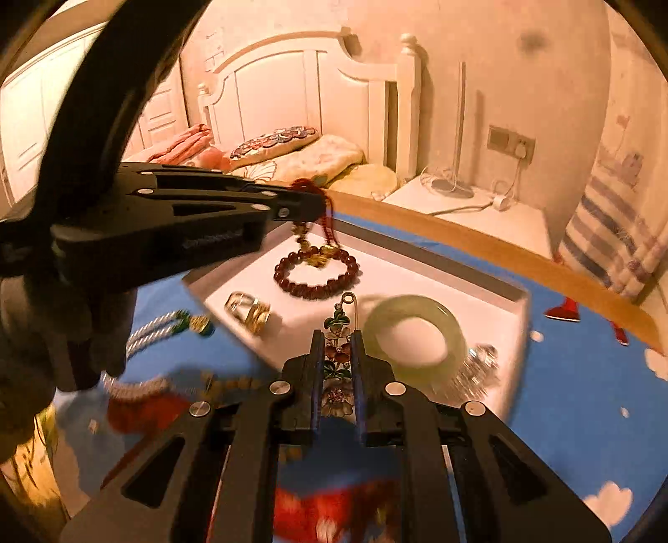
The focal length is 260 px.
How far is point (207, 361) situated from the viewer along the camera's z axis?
19.4 centimetres

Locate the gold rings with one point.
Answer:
(251, 313)

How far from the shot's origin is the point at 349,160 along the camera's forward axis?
93.4 cm

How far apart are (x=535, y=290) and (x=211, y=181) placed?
31.9cm

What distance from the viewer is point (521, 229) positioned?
0.597m

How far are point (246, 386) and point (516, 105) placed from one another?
1019 mm

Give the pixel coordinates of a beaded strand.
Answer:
[234,382]

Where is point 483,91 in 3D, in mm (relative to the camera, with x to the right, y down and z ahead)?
(507, -635, 602)

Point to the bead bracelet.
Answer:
(317,272)

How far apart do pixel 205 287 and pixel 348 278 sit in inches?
5.94

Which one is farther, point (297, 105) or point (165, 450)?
point (297, 105)

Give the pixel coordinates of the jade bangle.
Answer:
[413,334]

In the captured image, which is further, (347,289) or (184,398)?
(347,289)

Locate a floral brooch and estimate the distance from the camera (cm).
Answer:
[336,347], 11.9 cm

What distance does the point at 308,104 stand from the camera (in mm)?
998

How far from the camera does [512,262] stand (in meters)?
0.272

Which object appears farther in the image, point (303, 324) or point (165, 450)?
point (303, 324)

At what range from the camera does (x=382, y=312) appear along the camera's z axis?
205mm

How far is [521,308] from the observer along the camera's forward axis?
18.9 centimetres

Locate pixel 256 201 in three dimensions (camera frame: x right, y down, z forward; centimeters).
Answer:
(-3.6, -3.4, 11.0)

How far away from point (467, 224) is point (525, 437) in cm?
59.5

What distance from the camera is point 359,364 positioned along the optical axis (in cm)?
9.3
